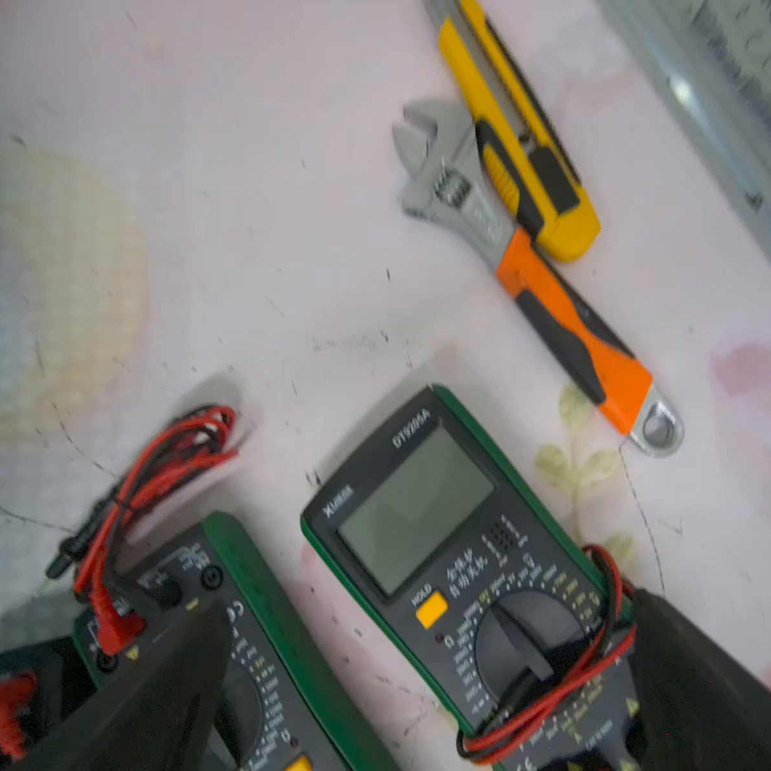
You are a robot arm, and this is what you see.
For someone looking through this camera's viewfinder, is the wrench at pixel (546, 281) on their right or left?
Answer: right
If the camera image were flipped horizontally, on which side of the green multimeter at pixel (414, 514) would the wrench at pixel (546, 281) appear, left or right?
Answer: left
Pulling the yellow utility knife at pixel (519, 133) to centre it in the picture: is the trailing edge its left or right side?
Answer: right
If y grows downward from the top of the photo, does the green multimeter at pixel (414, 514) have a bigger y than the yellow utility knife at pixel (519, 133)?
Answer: yes
